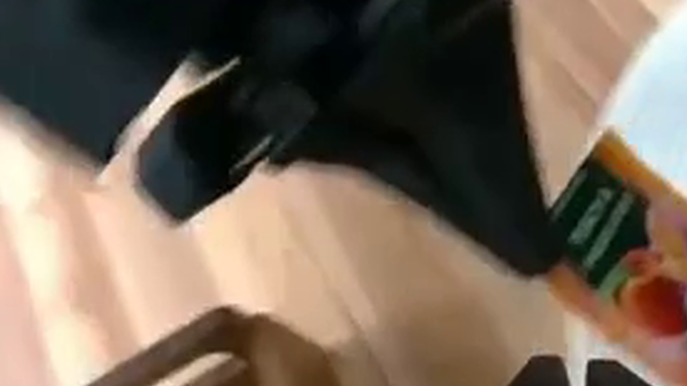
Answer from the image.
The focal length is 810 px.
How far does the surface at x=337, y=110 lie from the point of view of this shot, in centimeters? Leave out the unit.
21.3
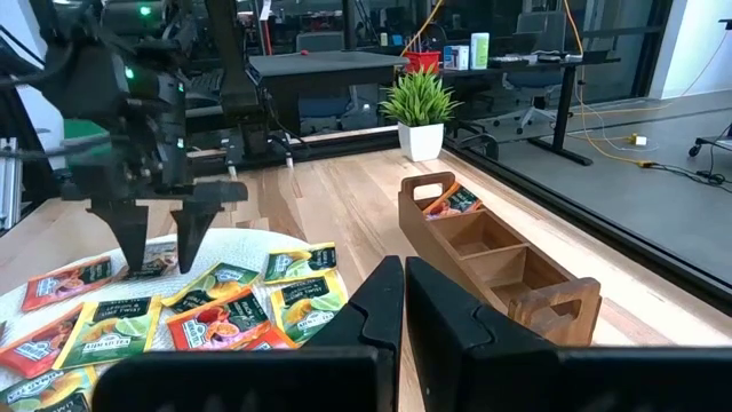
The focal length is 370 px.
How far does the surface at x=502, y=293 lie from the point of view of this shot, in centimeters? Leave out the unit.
33.2
